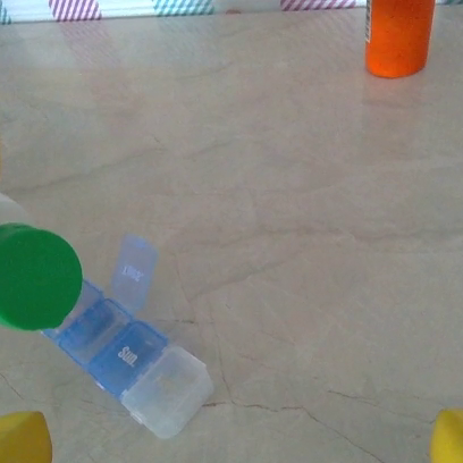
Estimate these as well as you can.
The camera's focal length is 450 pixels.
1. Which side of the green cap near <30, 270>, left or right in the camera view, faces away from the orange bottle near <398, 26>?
left
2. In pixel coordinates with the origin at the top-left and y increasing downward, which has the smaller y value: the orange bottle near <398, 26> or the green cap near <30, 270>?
the orange bottle
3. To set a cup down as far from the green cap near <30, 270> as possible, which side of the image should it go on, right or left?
right
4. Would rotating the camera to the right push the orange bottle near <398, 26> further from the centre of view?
no
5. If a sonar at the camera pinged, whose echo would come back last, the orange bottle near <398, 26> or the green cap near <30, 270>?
the orange bottle
